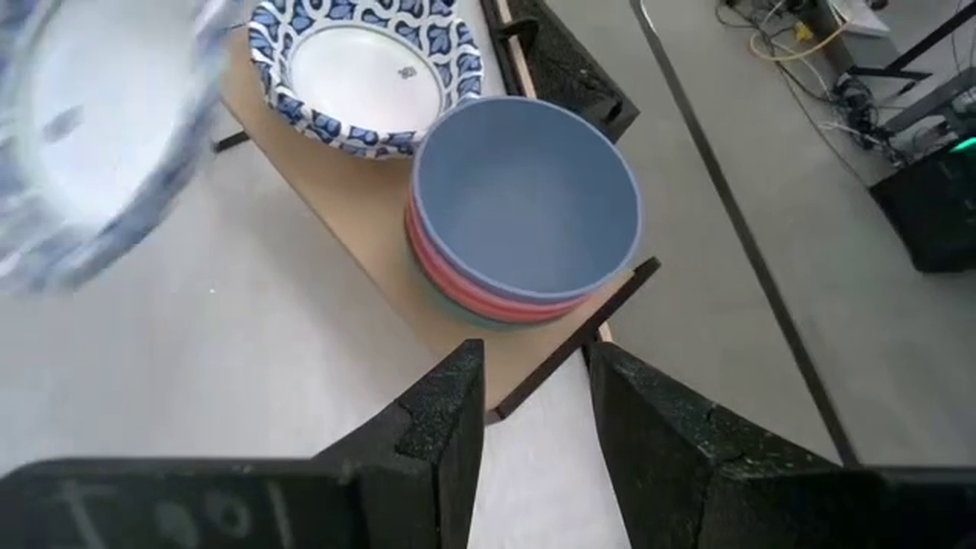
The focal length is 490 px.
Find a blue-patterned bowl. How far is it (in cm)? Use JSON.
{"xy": [368, 63], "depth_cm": 43.6}
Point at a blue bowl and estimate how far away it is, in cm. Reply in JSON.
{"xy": [526, 195], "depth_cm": 36.3}
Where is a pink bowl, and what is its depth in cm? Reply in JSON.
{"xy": [496, 307], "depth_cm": 30.0}
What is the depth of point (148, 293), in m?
0.469
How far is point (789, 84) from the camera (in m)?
2.524
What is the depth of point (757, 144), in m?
2.235
